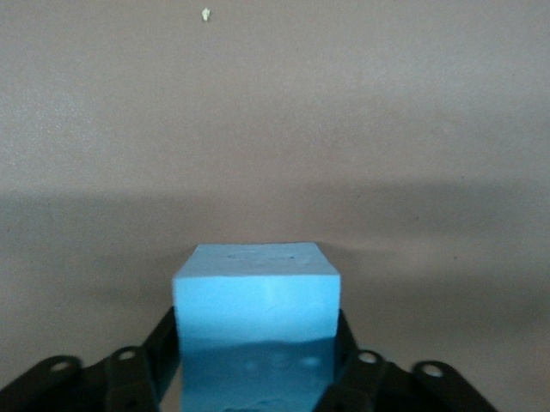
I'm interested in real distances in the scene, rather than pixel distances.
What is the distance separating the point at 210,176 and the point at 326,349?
0.097m

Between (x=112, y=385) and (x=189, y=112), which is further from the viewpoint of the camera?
(x=189, y=112)

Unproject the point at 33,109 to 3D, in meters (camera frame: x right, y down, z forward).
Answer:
(-0.114, -0.047, 0.154)

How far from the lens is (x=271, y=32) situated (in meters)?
0.163

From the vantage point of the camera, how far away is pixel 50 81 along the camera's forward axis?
152 millimetres

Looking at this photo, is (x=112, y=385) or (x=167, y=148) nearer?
(x=112, y=385)

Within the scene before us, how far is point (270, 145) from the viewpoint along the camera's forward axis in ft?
0.558

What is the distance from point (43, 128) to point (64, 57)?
0.113 feet

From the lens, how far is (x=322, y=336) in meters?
0.129

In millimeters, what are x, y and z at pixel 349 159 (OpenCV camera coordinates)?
(38, -27, 176)

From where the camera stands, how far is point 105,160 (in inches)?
6.25

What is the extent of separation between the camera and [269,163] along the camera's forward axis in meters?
0.171

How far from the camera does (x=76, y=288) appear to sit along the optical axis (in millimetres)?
166

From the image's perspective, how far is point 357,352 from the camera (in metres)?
0.117

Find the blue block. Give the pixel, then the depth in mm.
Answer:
[256,296], 124 mm

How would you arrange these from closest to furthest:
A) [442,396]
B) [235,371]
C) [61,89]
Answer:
1. [442,396]
2. [235,371]
3. [61,89]

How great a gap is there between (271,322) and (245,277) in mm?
21

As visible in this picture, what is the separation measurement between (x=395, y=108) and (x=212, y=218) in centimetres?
11.2
